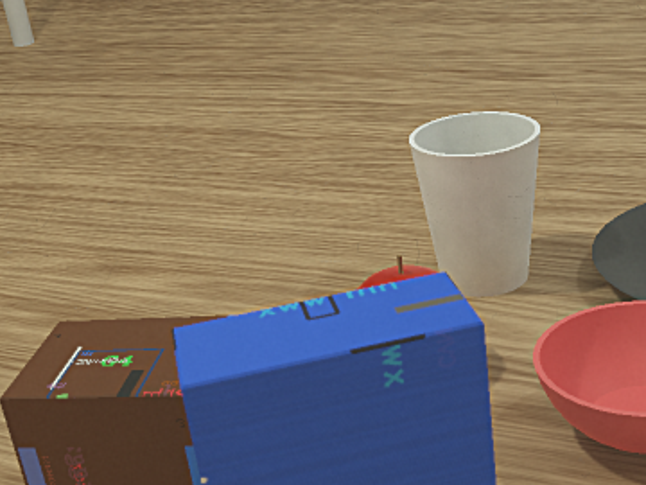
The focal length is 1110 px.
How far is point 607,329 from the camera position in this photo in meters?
0.57

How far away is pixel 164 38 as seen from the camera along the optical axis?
143.9 cm

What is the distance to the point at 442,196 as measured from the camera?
653mm

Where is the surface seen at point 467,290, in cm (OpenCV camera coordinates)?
(8.9, 2.9, 68.1)

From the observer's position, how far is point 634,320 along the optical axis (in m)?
0.57

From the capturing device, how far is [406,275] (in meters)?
0.58

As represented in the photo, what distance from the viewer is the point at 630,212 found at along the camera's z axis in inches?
28.50

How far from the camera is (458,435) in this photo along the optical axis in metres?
0.34

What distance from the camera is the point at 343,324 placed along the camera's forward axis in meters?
0.33

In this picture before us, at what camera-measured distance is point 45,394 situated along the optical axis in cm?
47.9
